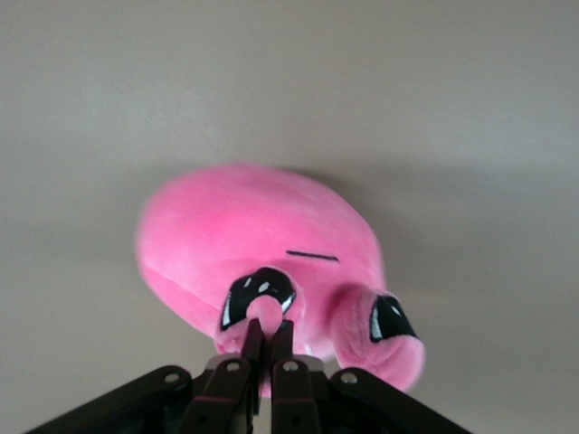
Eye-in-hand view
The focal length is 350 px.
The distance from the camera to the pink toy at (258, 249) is 8.8 inches.
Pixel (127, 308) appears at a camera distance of 15.0 inches.
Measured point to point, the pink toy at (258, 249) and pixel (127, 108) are 8.6 inches apart.
